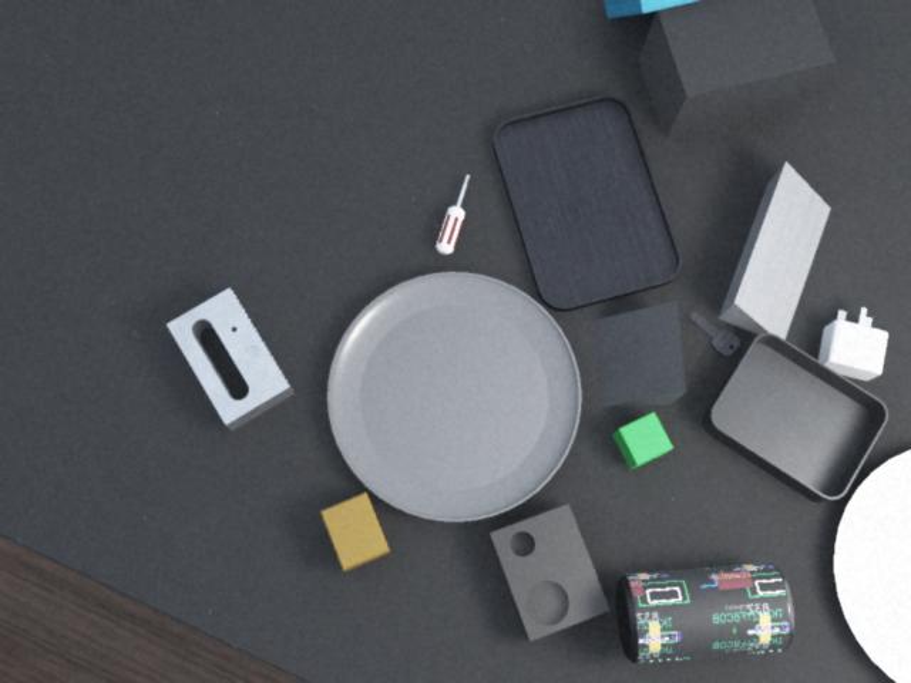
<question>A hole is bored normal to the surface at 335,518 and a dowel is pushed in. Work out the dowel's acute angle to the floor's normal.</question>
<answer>0°</answer>
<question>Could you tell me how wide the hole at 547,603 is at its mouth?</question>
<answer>0.03 metres</answer>
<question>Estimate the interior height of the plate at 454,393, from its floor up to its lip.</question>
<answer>0.01 metres</answer>
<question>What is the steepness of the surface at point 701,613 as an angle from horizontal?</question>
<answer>0°</answer>
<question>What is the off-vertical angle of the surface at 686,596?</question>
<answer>66°</answer>
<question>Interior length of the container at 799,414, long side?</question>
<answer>0.12 metres</answer>
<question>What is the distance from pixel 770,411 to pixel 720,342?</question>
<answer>0.07 metres</answer>
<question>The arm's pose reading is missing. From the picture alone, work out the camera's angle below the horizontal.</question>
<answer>76°</answer>
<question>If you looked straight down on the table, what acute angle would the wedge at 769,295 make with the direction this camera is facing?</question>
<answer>18°</answer>
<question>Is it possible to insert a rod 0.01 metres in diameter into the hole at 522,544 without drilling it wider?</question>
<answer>Yes</answer>
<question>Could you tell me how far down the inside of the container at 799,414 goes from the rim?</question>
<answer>0.03 metres</answer>
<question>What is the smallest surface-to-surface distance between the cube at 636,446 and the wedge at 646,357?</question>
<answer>0.01 metres</answer>
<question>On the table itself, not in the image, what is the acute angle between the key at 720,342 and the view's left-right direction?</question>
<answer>43°</answer>
